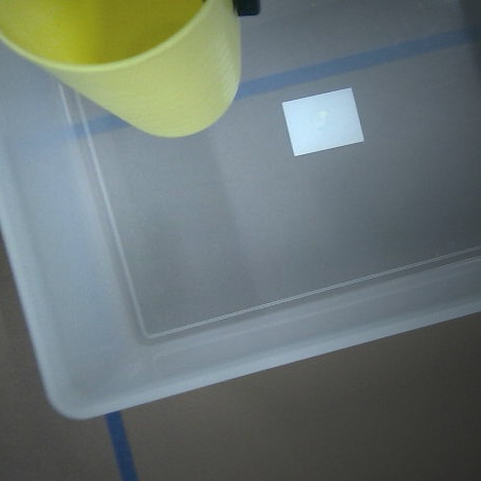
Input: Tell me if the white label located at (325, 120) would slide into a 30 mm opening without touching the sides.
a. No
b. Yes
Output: a. No
